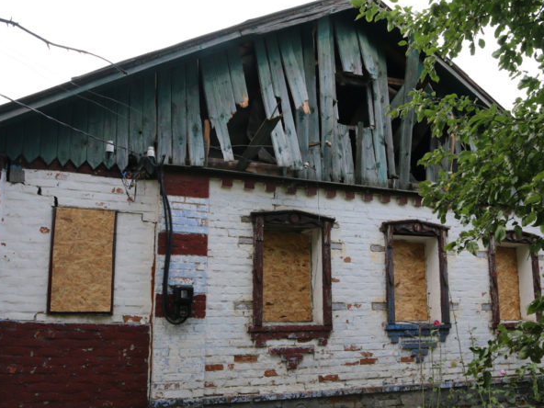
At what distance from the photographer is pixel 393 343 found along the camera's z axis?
832 centimetres

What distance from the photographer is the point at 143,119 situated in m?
7.58

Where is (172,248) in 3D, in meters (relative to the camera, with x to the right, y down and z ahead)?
(-1.44, 0.64, 7.21)

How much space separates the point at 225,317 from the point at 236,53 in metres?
4.31

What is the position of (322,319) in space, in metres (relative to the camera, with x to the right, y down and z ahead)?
(0.80, 1.85, 7.93)

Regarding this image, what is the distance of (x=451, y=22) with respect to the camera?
425 cm

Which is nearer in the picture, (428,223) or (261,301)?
(261,301)

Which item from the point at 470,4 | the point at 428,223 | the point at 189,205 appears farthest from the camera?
the point at 428,223

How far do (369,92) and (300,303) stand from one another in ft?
13.6

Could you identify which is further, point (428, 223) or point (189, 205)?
point (428, 223)

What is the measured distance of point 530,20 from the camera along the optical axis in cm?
410

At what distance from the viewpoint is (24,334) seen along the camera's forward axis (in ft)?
21.6

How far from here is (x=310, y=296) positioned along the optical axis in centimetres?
827

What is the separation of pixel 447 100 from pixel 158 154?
4285 mm

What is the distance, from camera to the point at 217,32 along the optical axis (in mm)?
7754

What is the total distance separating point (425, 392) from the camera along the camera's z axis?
835 cm

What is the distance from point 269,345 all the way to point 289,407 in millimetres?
957

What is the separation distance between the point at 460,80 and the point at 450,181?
593 cm

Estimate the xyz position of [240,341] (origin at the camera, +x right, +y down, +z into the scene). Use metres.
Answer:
(-0.47, 2.04, 7.38)

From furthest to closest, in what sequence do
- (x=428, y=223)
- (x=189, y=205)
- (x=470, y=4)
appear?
(x=428, y=223) → (x=189, y=205) → (x=470, y=4)

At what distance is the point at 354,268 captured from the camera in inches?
328

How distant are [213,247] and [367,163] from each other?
3200mm

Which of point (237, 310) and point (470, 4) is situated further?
point (237, 310)
